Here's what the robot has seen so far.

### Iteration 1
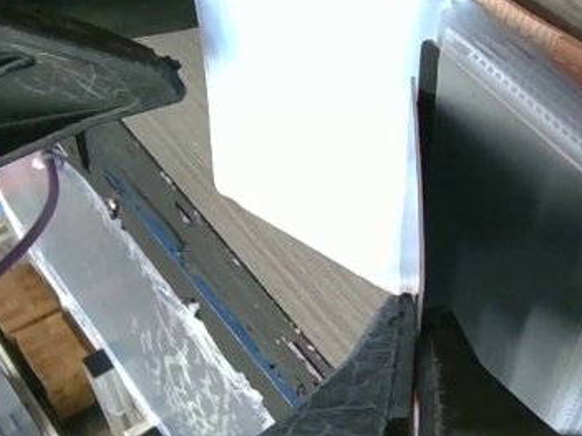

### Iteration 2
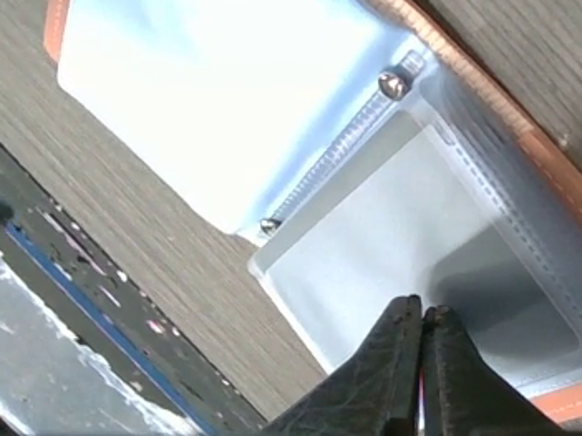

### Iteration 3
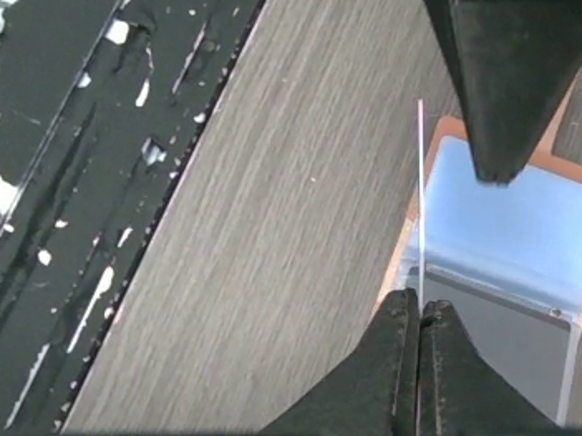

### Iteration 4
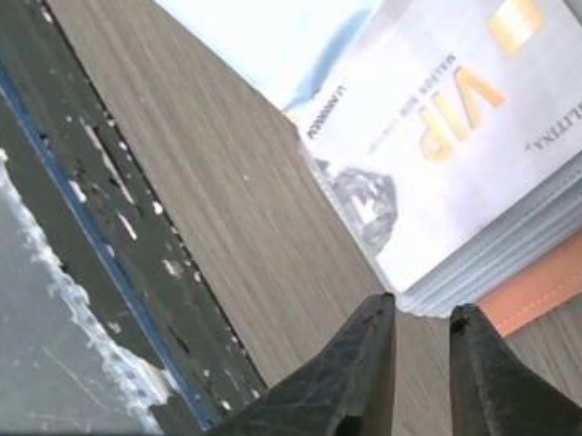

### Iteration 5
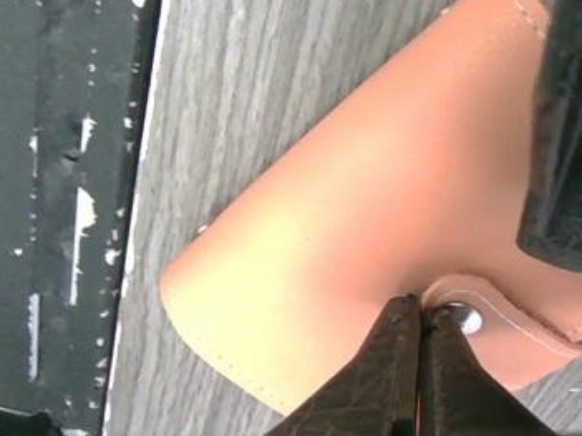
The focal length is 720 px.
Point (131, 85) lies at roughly 0.155 m from the camera.
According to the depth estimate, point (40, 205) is 0.181 m from the camera.
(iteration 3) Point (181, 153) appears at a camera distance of 0.361 m.
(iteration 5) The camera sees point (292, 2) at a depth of 0.136 m.
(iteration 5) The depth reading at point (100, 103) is 0.159 m.
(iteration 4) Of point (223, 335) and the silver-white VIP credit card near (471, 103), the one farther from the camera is point (223, 335).
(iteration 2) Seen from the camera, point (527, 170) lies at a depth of 0.121 m.
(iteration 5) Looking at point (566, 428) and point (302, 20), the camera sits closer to point (302, 20).
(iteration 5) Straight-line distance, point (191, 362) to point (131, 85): 0.087 m.
